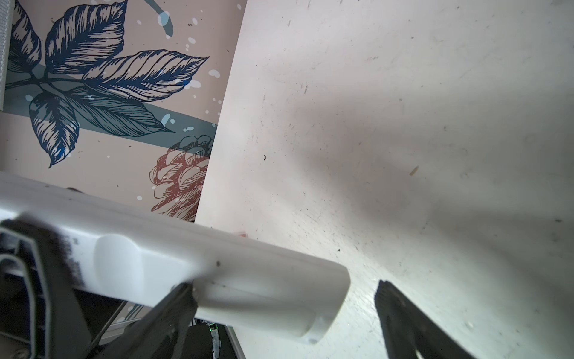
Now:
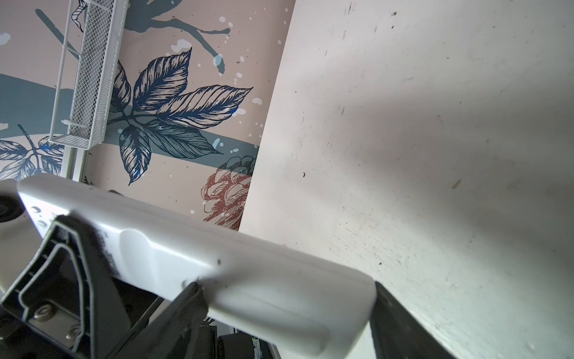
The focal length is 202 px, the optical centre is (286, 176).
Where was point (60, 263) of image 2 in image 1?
moved
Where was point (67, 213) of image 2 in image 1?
moved
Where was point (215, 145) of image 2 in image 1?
[165, 122]
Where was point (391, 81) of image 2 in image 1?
[355, 59]
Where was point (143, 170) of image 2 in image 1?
[70, 150]
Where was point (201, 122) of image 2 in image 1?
[146, 94]
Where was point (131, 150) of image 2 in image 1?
[49, 123]
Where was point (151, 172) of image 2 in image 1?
[80, 151]
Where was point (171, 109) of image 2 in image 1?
[104, 75]
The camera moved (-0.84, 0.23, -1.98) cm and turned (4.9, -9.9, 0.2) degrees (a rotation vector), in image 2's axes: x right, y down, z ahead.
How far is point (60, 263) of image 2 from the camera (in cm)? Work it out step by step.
Same point in image 1: it moved, so can't triangulate
Estimated depth ~ 11.2 cm
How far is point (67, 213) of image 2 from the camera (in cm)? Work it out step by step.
Same point in image 1: it moved, so can't triangulate
Estimated depth ~ 9.8 cm
